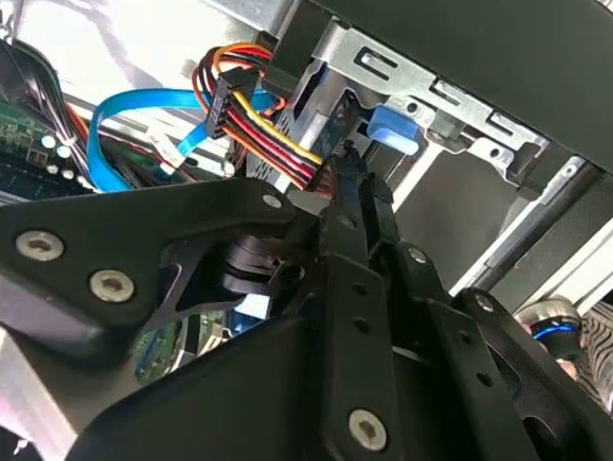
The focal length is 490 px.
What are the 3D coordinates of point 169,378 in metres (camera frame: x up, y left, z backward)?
(-0.021, 0.020, -0.070)

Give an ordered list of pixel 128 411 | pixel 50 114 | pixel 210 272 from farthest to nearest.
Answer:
pixel 50 114 → pixel 210 272 → pixel 128 411

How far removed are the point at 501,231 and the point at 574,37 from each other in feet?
0.239

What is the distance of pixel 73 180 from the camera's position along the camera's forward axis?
30.6cm

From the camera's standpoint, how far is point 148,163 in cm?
27.4

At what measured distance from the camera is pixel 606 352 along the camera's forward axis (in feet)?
1.479

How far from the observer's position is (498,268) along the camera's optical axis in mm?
182

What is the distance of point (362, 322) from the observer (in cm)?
8.6

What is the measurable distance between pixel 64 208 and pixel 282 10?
0.074m

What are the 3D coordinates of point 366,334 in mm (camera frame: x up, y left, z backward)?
(-18, -10, -83)

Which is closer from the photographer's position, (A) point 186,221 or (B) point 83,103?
(A) point 186,221

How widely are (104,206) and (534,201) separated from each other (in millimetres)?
139

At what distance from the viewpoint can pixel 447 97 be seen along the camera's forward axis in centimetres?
14.0

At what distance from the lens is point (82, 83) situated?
296mm

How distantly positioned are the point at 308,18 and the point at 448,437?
0.331 feet

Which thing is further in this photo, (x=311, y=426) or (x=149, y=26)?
(x=149, y=26)

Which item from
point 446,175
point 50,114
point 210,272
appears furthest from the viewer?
point 446,175

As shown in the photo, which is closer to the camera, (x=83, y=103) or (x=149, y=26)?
(x=149, y=26)

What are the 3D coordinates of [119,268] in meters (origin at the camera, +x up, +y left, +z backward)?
(-0.006, 0.030, -0.077)

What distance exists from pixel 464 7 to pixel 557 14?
0.026 metres

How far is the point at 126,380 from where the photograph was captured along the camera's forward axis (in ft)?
0.239

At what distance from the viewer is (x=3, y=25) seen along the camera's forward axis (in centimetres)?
21.4

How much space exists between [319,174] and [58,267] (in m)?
0.099
